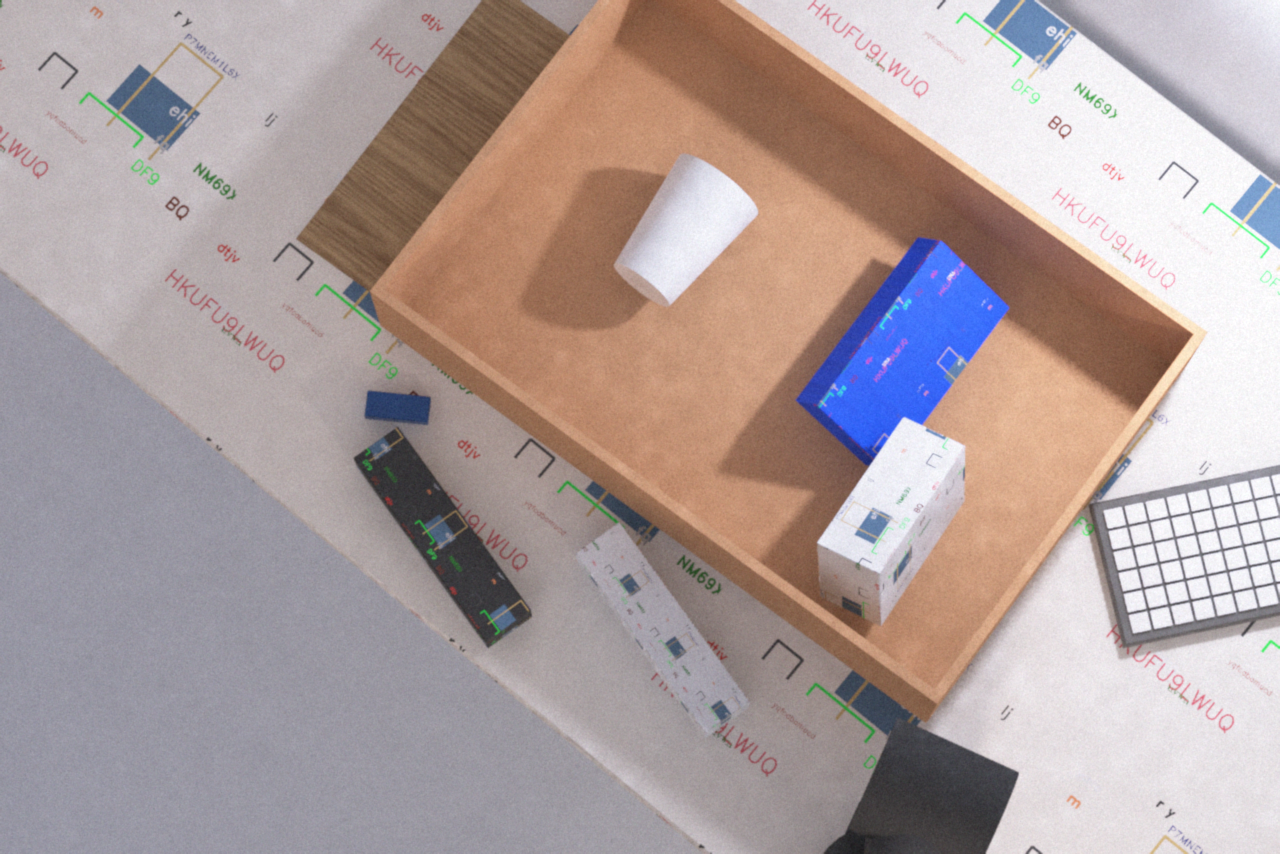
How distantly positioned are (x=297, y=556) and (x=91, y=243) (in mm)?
941

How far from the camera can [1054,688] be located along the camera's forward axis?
3.025 meters

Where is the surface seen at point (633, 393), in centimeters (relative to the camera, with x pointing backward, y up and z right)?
(-308.2, 3.0, -0.6)

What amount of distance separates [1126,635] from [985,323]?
30.0cm

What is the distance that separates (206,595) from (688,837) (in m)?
1.140

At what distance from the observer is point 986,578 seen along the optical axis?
9.986 ft

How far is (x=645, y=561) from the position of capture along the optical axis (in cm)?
301.3

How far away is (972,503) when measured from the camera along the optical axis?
3058 mm

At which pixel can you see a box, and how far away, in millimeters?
(903,349), 3022 millimeters

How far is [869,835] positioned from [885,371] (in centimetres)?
48.5

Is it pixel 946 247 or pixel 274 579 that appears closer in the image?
pixel 946 247

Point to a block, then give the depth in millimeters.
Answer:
(397, 407), 3069 millimeters

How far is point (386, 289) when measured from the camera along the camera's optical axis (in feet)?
9.811

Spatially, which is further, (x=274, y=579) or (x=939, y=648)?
(x=274, y=579)

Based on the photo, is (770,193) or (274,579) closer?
(770,193)

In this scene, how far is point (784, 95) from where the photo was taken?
10.308 ft

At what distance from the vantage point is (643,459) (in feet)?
10.067

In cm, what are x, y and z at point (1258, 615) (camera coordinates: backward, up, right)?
(-302.4, -16.5, 54.0)

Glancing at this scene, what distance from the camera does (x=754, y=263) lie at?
122.34 inches
